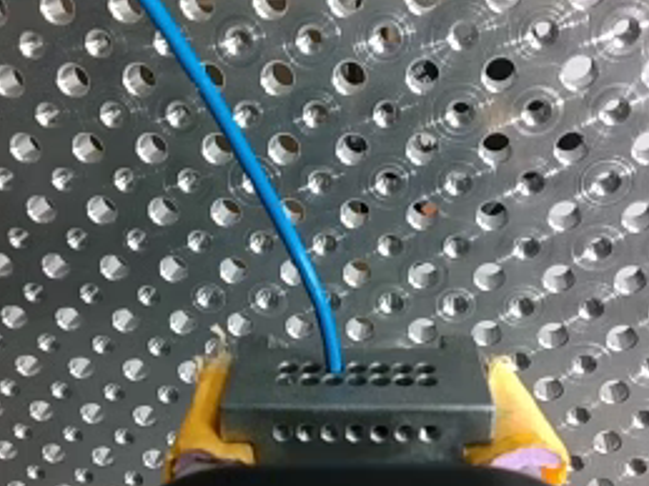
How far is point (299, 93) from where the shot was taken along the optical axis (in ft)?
0.70

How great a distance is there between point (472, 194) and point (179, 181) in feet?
0.29

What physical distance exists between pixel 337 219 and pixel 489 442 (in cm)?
12.3

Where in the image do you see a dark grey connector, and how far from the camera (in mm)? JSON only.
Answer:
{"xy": [357, 404], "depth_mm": 111}

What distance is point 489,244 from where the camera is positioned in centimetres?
22.2

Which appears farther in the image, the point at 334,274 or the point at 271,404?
the point at 334,274

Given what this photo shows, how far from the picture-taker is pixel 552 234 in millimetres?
218

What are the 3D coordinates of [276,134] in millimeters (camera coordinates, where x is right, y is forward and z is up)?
(-14, 219, 31)

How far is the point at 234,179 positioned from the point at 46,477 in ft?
0.51

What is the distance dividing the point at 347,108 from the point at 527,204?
2.28 inches

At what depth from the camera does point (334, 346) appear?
12.2 cm

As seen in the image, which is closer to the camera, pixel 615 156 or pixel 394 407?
pixel 394 407

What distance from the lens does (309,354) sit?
0.410 feet

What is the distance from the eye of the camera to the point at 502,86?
0.20m

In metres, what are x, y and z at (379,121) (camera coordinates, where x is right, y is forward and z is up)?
(0.015, 0.213, 0.034)

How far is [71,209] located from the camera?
241 millimetres

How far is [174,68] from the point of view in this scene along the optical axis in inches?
8.52

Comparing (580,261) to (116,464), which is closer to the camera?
(580,261)
